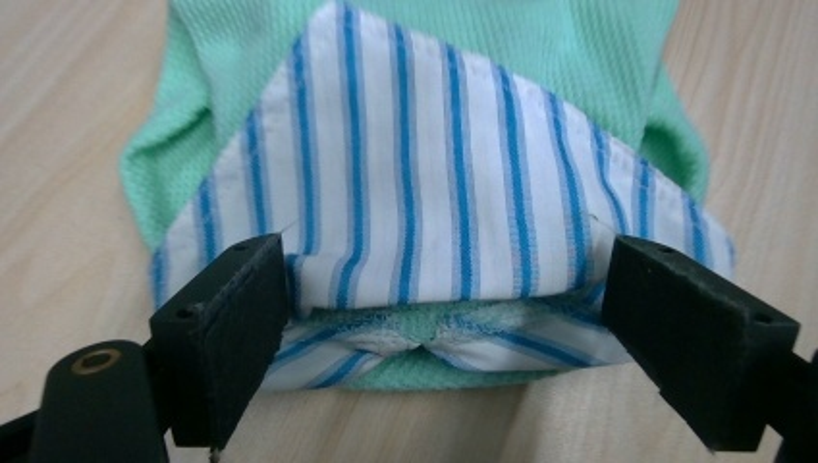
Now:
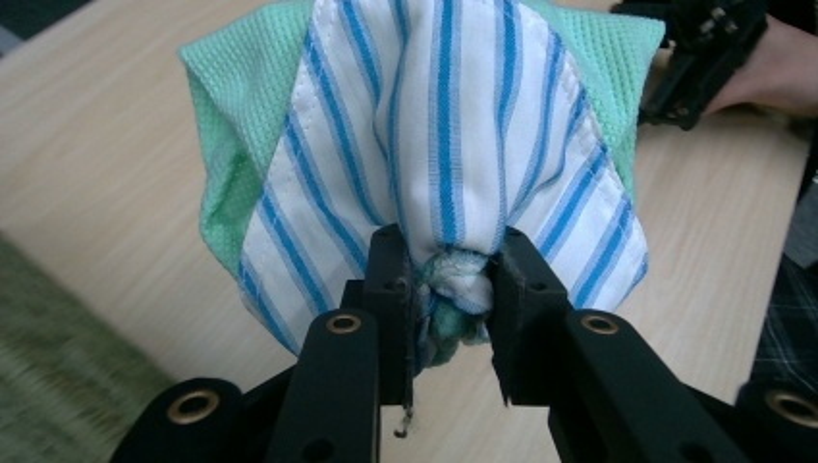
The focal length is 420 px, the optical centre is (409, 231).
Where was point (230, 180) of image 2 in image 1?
moved
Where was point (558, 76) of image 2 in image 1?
moved
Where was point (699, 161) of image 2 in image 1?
out of view
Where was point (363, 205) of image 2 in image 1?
moved
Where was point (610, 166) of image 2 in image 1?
moved
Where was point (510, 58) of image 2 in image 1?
moved
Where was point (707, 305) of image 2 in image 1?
[793, 208]
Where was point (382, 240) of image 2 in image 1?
on the gripper
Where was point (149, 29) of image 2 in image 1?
out of view
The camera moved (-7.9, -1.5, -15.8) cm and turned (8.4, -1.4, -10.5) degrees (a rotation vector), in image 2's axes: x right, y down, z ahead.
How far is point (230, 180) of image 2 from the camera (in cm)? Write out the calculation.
Match in image 1: it moved, so can't triangulate
Depth ~ 12.3 cm
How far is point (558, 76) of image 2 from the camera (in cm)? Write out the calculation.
Match in image 1: it moved, so can't triangulate
Depth ~ 10.0 cm
